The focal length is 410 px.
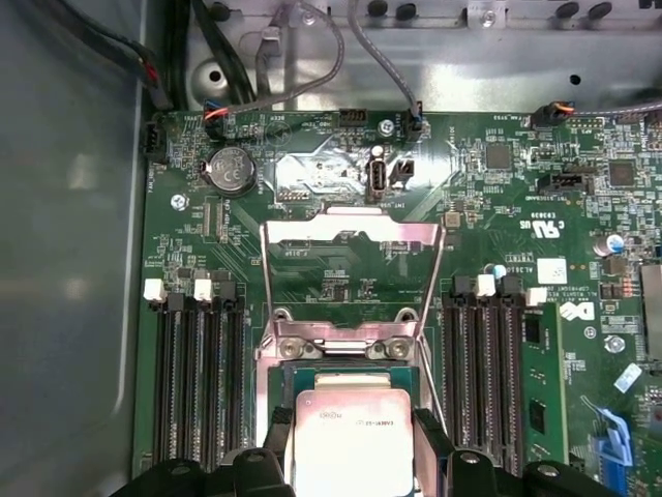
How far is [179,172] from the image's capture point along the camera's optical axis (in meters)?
0.188

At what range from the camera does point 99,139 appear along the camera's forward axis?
15.5 cm

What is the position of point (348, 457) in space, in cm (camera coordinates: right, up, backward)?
(0.6, -7.2, -14.4)

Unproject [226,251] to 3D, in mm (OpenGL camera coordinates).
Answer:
(-47, 1, -184)

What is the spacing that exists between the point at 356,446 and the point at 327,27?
0.197 metres

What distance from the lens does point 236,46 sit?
212mm

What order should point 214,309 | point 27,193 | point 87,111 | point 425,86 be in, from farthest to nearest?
point 425,86 → point 214,309 → point 87,111 → point 27,193

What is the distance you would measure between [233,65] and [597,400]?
0.232 meters

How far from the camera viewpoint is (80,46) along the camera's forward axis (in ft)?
0.467

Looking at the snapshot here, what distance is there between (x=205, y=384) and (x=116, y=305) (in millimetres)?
49

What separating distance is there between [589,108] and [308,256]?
0.531 ft

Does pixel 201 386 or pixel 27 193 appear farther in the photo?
pixel 201 386

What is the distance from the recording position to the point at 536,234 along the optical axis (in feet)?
0.609

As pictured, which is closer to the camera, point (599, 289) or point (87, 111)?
point (87, 111)

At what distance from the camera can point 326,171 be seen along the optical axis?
18.8cm

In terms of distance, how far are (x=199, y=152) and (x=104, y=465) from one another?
13.5cm

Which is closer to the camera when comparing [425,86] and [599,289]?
[599,289]

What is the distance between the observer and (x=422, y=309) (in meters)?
0.178

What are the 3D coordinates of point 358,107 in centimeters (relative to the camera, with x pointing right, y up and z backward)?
(1.4, 7.4, -20.5)

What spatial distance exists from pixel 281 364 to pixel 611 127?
189mm

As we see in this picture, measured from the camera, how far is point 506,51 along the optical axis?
21.0 centimetres

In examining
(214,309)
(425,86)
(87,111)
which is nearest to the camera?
(87,111)

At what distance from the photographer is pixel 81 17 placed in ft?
0.421
